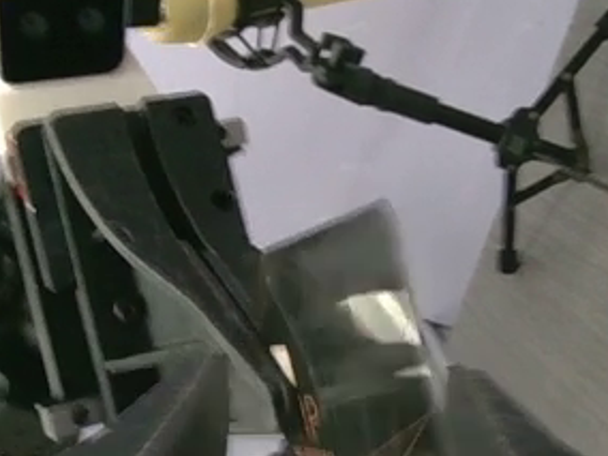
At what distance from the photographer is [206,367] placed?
0.141m

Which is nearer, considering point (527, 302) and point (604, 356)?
point (604, 356)

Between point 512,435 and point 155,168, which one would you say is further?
point 155,168

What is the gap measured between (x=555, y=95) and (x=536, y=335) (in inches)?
6.32

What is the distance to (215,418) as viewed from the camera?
129 millimetres

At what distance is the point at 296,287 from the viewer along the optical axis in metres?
0.226

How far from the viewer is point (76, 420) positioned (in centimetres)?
28.2

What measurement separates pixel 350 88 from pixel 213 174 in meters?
0.300

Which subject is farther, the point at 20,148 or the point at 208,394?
the point at 20,148

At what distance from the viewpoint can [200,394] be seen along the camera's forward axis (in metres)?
0.126

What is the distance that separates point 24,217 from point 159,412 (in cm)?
18.9

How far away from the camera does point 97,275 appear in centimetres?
27.3

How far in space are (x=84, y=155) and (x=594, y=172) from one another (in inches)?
16.56

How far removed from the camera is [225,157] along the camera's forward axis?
0.941 feet

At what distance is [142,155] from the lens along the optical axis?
27.9 centimetres

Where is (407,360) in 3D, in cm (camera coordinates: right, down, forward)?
(2.4, 3.1, 21.0)

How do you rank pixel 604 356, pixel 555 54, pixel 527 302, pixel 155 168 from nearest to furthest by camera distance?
pixel 155 168 < pixel 604 356 < pixel 527 302 < pixel 555 54

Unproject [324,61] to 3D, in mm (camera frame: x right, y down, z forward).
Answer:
(13, -100, 563)

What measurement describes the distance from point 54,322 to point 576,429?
35.3 centimetres

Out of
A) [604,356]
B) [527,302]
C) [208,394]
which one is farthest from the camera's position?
[527,302]

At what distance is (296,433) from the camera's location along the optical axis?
8.53 inches

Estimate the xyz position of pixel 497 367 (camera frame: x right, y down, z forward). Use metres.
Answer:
(0.141, 0.101, 0.661)

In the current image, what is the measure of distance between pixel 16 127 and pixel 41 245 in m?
0.038
